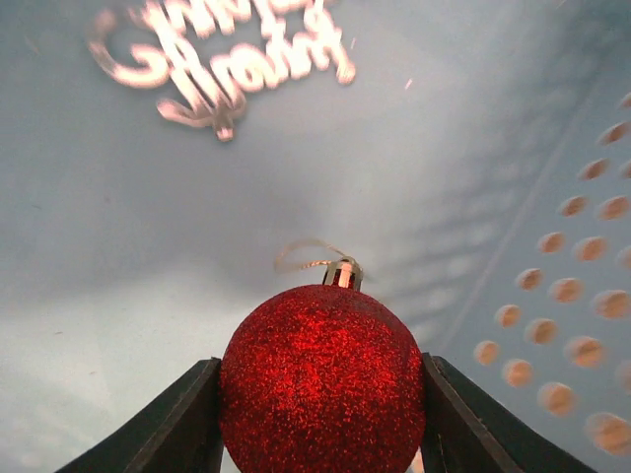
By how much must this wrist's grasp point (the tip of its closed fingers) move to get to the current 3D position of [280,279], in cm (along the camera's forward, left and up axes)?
(5.1, 1.5, 2.0)

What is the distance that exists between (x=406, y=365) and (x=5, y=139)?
0.477 feet

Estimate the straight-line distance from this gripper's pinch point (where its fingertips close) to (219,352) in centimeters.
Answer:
6.3

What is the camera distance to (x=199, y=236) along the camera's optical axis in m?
0.141

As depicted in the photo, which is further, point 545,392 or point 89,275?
point 89,275

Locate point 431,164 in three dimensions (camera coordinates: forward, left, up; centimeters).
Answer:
(15.2, -4.4, 3.0)

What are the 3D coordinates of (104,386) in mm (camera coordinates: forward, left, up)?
(139, 79, -54)

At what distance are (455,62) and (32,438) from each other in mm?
210

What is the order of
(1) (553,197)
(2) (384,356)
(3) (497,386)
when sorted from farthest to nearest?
(1) (553,197) → (3) (497,386) → (2) (384,356)

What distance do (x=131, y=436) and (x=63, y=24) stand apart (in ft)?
0.448

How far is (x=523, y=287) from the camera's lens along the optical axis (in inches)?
5.54

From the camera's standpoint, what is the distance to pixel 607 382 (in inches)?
3.89

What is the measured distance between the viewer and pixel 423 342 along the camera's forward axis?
158 mm

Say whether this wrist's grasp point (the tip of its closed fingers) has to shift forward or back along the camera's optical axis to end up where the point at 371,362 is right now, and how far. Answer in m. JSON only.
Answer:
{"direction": "back", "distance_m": 0.017}

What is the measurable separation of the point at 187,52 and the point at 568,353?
0.515 ft

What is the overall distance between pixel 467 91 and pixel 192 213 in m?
0.116

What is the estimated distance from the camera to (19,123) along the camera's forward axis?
0.422 ft

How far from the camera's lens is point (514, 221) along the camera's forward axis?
0.161 metres

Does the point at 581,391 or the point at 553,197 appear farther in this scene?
the point at 553,197

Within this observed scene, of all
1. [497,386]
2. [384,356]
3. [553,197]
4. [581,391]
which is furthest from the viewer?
[553,197]

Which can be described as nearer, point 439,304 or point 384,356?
point 384,356

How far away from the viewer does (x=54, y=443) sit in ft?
0.451

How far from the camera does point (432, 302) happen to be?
0.517ft

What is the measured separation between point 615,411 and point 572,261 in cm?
5.0

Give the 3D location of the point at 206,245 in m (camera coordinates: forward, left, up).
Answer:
(0.141, 0.041, -0.002)

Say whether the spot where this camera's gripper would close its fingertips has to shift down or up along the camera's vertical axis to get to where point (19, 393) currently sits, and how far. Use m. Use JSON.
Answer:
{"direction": "down", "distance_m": 0.020}

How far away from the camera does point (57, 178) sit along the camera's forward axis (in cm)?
13.2
